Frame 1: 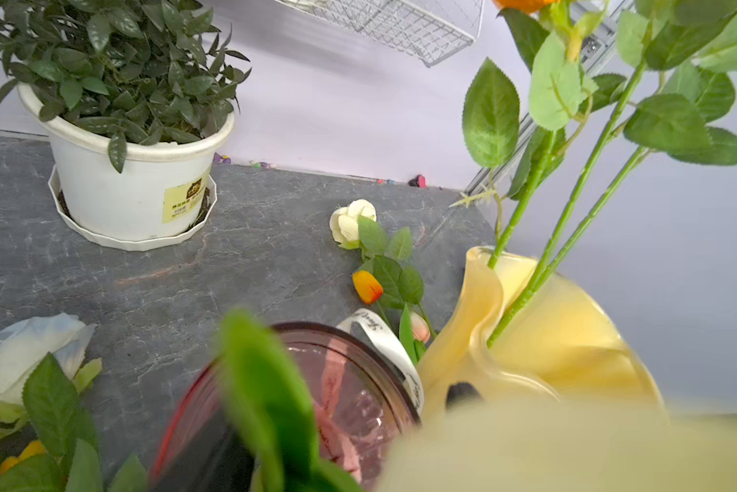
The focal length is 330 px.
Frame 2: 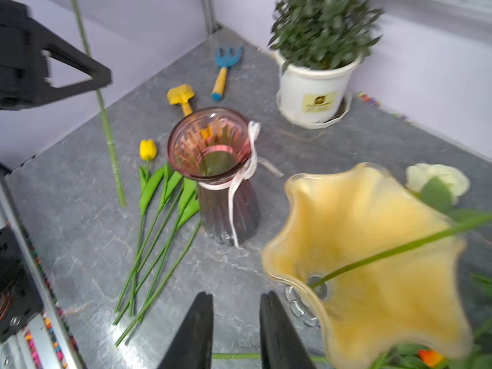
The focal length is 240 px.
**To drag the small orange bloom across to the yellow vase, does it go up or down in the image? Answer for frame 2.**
Up

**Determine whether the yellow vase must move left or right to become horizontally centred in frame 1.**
Left

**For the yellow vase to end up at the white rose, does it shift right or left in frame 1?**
Left

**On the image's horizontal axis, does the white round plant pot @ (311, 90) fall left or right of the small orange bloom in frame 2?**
Left

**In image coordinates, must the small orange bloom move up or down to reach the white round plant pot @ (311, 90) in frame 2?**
Up

